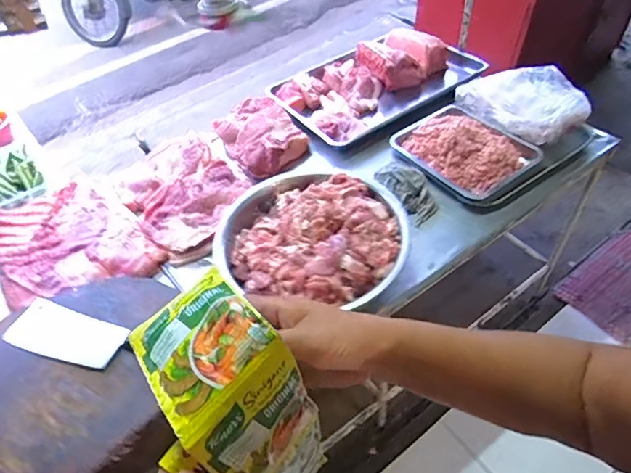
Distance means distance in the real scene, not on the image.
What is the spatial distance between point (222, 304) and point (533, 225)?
184.1cm

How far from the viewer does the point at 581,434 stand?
0.402 meters

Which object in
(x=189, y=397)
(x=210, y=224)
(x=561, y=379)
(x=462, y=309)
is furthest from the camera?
(x=462, y=309)

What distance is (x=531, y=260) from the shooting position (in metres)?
1.740

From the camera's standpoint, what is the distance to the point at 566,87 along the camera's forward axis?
3.662 feet

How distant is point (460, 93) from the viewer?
1244mm

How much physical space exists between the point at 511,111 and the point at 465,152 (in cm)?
19.6

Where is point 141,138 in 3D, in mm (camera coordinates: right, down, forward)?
(-996, -560, 2627)

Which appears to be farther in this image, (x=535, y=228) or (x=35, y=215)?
(x=535, y=228)

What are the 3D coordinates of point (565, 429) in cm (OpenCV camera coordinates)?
(21.9, 17.0, 40.2)

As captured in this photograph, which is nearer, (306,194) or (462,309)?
(306,194)

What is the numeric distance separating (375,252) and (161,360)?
558mm

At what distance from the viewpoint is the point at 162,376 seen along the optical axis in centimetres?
31.9

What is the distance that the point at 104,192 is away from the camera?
113.8 cm

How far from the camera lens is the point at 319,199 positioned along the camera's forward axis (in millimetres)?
904

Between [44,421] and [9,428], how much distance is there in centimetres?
5.3

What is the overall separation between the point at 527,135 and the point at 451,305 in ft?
2.891

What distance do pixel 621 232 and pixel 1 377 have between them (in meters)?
2.145

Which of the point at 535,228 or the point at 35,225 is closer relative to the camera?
the point at 35,225

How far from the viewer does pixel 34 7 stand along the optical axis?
76.3 centimetres

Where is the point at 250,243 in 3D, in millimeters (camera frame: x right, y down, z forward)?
(-127, 14, 901)

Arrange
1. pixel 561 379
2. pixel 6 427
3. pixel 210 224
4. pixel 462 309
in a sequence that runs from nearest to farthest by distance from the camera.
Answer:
pixel 561 379
pixel 6 427
pixel 210 224
pixel 462 309

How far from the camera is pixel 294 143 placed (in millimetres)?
1260
